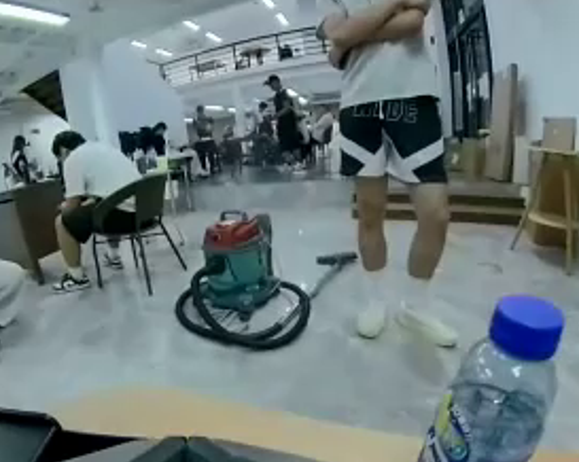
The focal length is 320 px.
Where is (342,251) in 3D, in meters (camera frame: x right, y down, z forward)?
(0.379, 0.139, 2.365)

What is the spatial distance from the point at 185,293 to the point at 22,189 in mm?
1457

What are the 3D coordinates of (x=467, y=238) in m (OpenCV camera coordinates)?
(1.428, 0.029, 2.594)

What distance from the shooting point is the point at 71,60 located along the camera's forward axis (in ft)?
12.735

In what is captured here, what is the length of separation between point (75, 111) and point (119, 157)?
11.514 ft

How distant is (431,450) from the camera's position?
0.631ft

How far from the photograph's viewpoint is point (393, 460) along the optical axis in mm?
286

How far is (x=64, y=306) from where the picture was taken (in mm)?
1539

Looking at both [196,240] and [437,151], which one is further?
[196,240]

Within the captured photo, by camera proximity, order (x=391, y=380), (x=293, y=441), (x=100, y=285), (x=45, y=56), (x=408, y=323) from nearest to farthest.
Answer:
(x=293, y=441)
(x=391, y=380)
(x=408, y=323)
(x=100, y=285)
(x=45, y=56)

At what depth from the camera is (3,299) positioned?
1260 mm

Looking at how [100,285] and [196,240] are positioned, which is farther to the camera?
[196,240]

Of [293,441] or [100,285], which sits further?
[100,285]

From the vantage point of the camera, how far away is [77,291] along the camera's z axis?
173.8cm

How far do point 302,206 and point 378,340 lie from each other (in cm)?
275.0

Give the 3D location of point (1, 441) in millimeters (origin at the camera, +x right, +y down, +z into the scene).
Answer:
(-259, 198, 178)

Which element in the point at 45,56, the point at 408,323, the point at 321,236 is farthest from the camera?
the point at 45,56

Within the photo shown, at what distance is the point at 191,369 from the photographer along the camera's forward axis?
107.5cm

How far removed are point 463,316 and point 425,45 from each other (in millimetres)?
1112

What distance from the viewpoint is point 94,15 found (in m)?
3.208

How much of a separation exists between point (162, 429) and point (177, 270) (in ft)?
6.130

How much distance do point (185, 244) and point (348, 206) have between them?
1.980 m

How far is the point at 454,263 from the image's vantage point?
2070 mm
